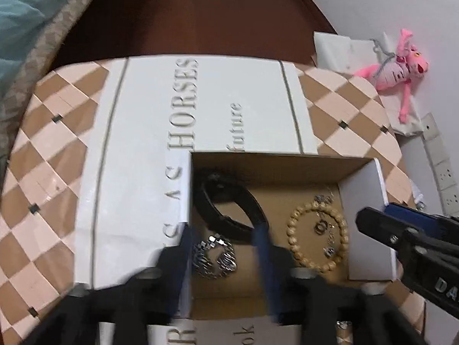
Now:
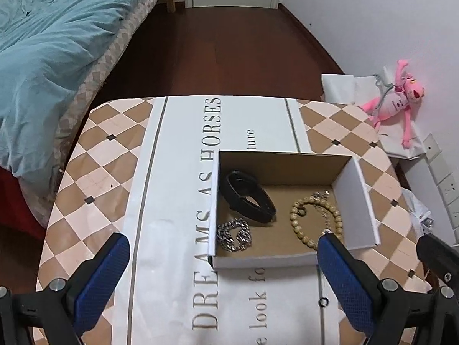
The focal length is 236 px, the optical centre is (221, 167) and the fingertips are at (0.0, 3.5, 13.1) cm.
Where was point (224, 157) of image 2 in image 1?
[199, 158]
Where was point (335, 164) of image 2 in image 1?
[346, 165]
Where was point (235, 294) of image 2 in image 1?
[217, 329]
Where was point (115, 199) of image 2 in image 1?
[62, 208]
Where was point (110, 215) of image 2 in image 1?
[58, 229]
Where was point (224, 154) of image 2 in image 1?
[198, 155]
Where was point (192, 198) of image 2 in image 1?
[157, 205]
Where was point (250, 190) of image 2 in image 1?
[233, 195]
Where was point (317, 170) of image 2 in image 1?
[321, 170]
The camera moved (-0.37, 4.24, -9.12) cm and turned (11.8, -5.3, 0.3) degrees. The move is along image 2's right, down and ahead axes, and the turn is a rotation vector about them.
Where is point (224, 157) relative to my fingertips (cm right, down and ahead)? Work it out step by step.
Same point in image 1: (199, 158)
Lens distortion: small
Corrected for the turn = (199, 158) rotated by (-11.8, 5.3, -0.3) degrees = (221, 207)
Parallax in y = 207 - 157 = 50 px
Pixels from centre = 207 - 167 = 40 px
Depth = (focal length · move down - pixels from centre · move ahead) / parallax = (236 · 4.24 - 40 · (-9.12)) / 50 = (1000.64 - (-364.8)) / 50 = 1365.44 / 50 = 27.3 cm
Right of the camera = (x - centre x) · depth / focal length = (224 - 221) · 27.3 / 236 = 0.3 cm
Down from the camera = (y - centre y) · depth / focal length = (157 - 167) · 27.3 / 236 = -1.2 cm
From the fingertips = (right, down, depth) - fingertips = (0.3, -1.2, 27.3) - (0.0, 3.5, 13.1) = (0.3, -4.7, 14.2) cm
Would the fingertips close on that exact spot? no
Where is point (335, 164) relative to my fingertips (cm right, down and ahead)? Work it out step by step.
Same point in image 1: (346, 165)
Lens distortion: large, but it mostly cancels out here
Corrected for the turn = (346, 165) rotated by (-11.8, 5.3, -0.3) degrees = (379, 215)
Parallax in y = 215 - 164 = 51 px
Pixels from centre = 215 - 167 = 48 px
Depth = (focal length · move down - pixels from centre · move ahead) / parallax = (236 · 4.24 - 48 · (-9.12)) / 51 = (1000.64 - (-437.76)) / 51 = 1438.4 / 51 = 28.2 cm
Right of the camera ≈ 14.8 cm
Down from the camera ≈ -0.4 cm
From the fingertips = (right, down, depth) - fingertips = (14.8, -0.4, 28.2) - (0.0, 3.5, 13.1) = (14.8, -3.9, 15.1) cm
Would the fingertips close on that exact spot? no
